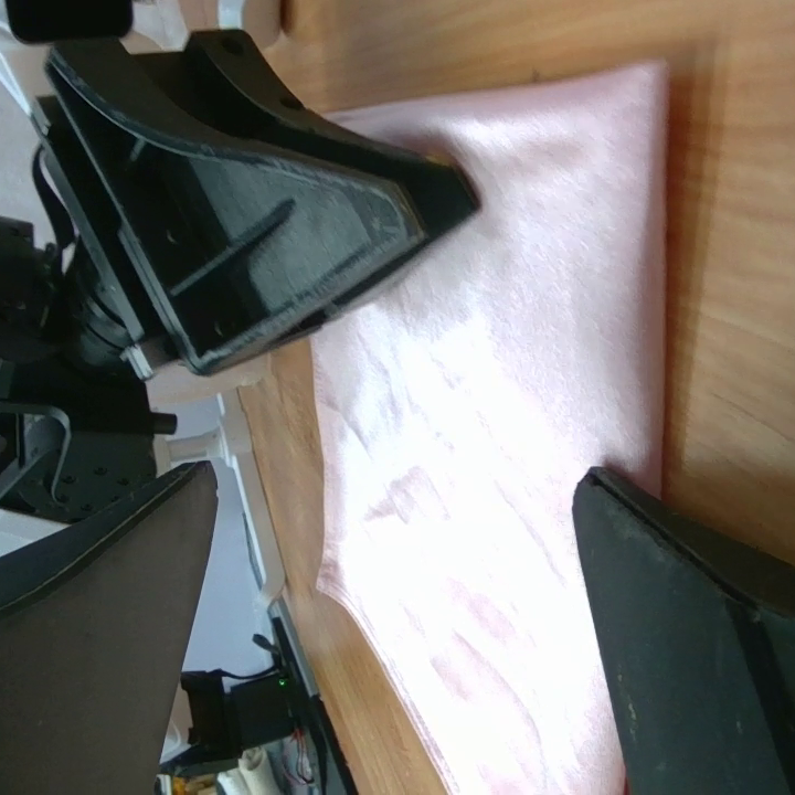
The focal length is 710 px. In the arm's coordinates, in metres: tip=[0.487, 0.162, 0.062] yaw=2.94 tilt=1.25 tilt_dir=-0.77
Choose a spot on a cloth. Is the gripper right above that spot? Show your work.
Cloth: pixel (488, 377)
Going straight down, the gripper lands at: (562, 445)
Offset right in the image ~ -0.036 m
Offset up in the image ~ 0.006 m
Image right, in the arm's axes = (cos(yaw), sin(yaw)) = (cos(2.94), sin(2.94)) = (-0.980, 0.200)
Image up, in the arm's axes = (-sin(yaw), cos(yaw)) = (-0.200, -0.980)
Move = offset right * image right + offset up * image up = -0.036 * (-0.980, 0.200) + 0.006 * (-0.200, -0.980) = (0.034, -0.013) m
Target = tip + move = (0.487, 0.162) + (0.034, -0.013) = (0.521, 0.149) m
Distance to move = sqrt(0.034**2 + (-0.013)**2) = 0.036 m
Lined up (within 0.02 m)? 0.036 >= 0.02, so no
